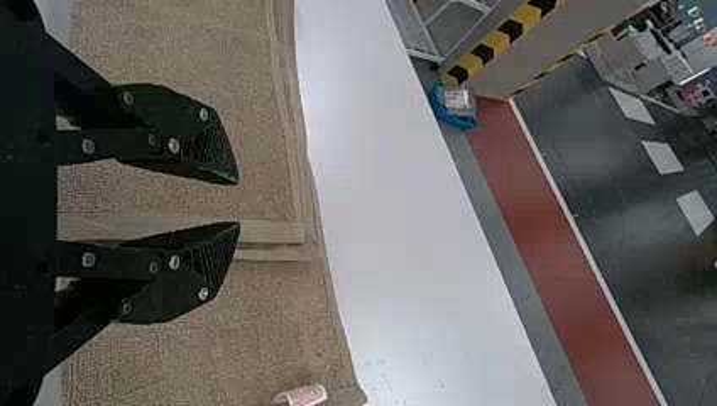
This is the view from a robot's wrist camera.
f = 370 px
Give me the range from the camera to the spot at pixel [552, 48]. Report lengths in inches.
90.0 inches.
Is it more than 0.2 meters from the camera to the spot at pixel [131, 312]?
No.
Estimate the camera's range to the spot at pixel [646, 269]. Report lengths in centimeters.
325.5 centimeters.
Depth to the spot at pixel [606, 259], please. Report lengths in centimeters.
280.0 centimeters.
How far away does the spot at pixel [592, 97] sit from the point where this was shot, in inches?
187.3 inches.
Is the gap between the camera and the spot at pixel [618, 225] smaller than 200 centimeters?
No.
